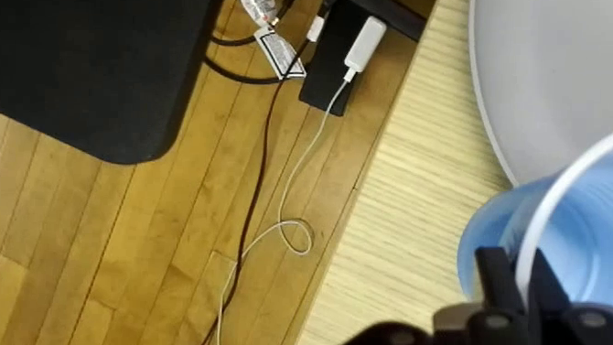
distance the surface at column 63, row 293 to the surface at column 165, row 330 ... 0.19 metres
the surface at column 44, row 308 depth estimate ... 1.23 metres
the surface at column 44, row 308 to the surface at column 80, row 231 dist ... 0.16 metres
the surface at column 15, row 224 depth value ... 1.23 metres
